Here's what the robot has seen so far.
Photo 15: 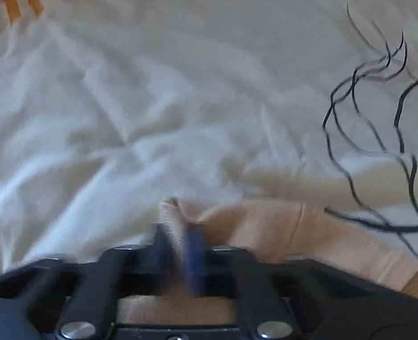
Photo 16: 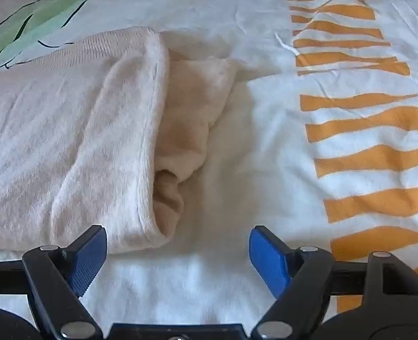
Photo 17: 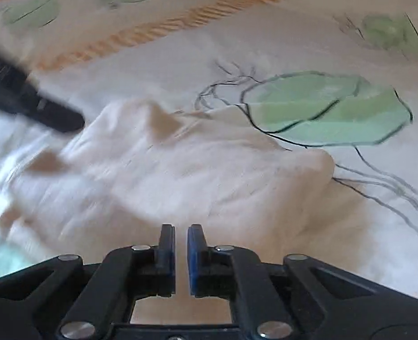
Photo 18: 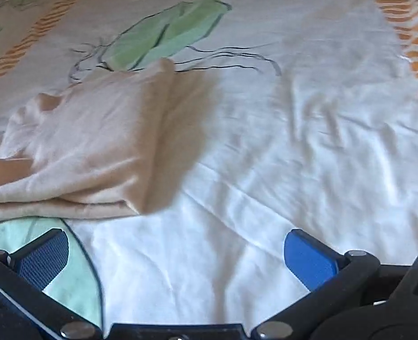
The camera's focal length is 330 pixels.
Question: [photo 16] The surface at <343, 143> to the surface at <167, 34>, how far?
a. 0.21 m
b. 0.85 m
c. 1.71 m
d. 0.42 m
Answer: a

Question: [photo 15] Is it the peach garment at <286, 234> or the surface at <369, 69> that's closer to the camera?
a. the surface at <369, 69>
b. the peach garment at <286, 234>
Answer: b

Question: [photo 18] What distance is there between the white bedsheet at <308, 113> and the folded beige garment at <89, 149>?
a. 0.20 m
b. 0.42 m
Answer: a

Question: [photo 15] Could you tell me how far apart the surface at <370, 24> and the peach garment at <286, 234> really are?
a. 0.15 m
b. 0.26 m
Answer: b

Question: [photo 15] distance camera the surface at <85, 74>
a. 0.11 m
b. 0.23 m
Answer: b

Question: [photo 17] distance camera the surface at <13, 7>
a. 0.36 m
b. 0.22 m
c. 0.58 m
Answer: c

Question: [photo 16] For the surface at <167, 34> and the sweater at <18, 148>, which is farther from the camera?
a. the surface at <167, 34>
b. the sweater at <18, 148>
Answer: a

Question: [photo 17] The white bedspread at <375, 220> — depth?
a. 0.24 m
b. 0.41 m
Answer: a

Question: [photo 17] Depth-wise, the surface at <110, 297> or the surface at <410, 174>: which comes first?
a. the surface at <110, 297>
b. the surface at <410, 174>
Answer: a

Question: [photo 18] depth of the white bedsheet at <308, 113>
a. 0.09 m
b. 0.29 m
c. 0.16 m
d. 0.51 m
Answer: b

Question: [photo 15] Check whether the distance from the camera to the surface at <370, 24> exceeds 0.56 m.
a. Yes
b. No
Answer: b

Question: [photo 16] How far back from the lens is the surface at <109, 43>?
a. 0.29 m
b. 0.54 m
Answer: a

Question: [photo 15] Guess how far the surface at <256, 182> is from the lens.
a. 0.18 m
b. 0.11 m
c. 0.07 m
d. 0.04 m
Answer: a

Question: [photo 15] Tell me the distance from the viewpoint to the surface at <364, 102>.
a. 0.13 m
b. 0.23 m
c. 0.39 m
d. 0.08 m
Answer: b

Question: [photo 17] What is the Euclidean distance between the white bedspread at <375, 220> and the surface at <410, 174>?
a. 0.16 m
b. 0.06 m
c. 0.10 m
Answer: c

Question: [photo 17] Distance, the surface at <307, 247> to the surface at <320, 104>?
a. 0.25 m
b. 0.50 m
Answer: a

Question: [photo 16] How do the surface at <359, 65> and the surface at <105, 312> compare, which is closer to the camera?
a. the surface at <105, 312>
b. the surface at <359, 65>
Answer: a

